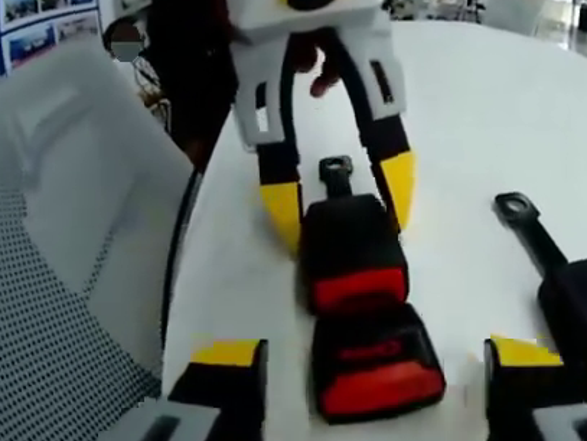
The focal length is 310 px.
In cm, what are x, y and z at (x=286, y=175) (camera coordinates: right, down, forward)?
(-0.4, -2.5, 16.7)

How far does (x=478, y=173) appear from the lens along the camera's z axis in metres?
0.214

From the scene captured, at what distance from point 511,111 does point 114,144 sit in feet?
1.422

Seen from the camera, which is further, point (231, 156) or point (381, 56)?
point (231, 156)

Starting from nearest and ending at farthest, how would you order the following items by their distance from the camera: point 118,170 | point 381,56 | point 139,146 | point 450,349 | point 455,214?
point 450,349
point 381,56
point 455,214
point 118,170
point 139,146

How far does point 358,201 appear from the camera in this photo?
17.7cm

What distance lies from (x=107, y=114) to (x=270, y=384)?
9.21 inches

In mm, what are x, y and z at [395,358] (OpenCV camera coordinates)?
(35, 51, 99)

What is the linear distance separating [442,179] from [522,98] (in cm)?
27.5

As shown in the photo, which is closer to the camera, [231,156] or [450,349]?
[450,349]

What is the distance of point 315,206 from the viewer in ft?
0.603

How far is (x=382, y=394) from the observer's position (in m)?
0.095

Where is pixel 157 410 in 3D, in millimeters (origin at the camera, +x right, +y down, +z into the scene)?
(-41, 52, 67)

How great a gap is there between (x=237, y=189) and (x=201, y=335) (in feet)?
0.454

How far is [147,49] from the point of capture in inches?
33.82

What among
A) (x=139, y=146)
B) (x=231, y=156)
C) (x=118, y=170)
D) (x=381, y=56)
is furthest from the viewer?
(x=231, y=156)

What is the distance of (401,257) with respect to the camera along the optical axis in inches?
5.34

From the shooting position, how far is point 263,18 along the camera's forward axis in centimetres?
11.6

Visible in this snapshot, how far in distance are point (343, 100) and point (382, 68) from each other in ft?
0.828

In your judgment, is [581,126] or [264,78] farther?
[581,126]

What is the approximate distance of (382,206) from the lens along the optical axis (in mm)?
170

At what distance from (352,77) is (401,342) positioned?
13.9 centimetres

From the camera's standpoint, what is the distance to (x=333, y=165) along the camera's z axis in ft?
0.837
